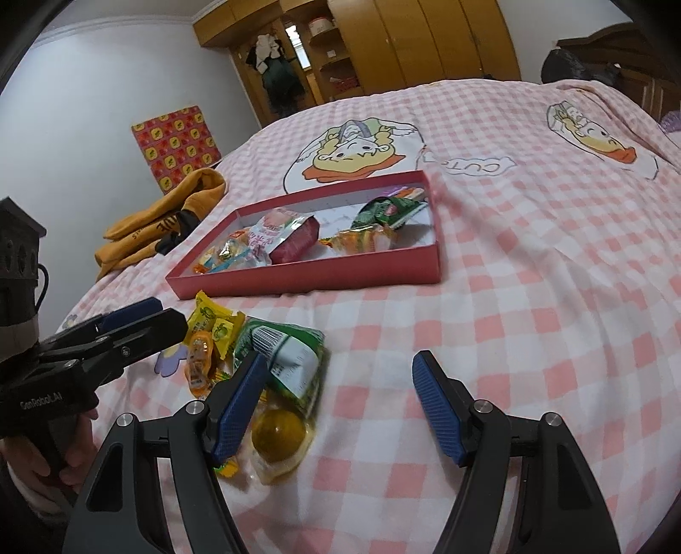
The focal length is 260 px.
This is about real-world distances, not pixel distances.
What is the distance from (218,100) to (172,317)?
10.463ft

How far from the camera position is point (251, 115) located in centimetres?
274.2

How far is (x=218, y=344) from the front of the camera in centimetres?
15.9

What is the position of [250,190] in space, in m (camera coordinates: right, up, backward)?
(-0.192, 0.200, -0.500)

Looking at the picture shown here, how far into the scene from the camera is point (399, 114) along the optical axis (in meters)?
0.504

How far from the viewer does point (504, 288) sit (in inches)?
5.46

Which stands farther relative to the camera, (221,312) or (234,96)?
(234,96)

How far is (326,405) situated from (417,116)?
59.4 centimetres

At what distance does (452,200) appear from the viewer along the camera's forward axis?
9.24 inches

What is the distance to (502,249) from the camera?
0.546ft

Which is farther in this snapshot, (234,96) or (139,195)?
(234,96)

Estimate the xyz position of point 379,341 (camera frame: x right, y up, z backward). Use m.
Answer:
(0.020, -0.030, -0.140)

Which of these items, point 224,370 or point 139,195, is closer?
point 224,370

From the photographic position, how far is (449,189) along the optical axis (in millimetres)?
242

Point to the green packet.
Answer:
(285,358)

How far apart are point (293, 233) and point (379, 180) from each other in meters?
0.141

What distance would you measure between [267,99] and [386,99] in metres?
3.011

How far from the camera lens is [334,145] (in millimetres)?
507
